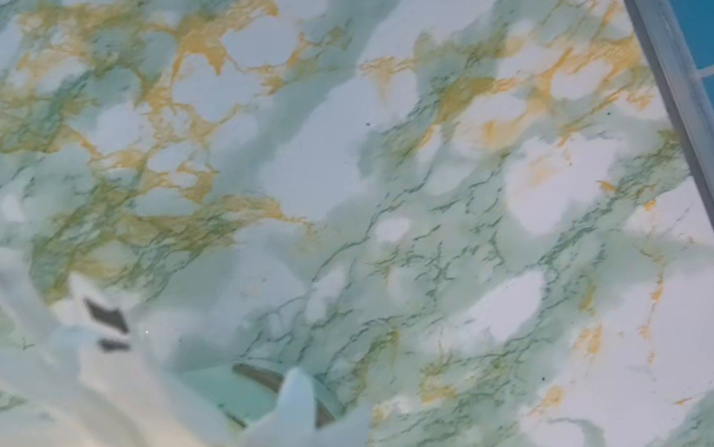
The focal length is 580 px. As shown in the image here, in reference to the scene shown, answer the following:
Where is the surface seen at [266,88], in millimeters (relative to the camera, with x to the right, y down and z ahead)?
(-46, -62, 301)

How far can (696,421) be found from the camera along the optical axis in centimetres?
28.3

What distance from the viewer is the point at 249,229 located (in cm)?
28.6

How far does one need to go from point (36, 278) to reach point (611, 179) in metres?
0.29

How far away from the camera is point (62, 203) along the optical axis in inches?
11.16

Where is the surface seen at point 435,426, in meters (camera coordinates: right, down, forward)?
(0.037, 0.092, 0.274)

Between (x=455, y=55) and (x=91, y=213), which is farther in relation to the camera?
(x=455, y=55)

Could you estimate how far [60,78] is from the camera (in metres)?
0.30

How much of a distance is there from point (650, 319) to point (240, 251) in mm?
199

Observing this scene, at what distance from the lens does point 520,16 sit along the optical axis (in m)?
0.32

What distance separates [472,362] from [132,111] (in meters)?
0.21

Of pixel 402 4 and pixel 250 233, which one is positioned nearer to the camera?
pixel 250 233

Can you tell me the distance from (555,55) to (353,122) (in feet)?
0.34

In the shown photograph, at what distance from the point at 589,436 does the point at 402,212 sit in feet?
0.44

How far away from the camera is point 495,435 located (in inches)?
10.85

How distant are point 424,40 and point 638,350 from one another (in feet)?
0.57

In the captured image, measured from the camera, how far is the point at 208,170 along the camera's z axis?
0.954 feet

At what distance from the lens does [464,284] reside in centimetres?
28.8

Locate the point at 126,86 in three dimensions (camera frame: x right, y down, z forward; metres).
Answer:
(-0.118, -0.064, 0.297)

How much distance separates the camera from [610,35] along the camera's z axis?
1.039ft

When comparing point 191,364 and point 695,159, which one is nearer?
point 191,364
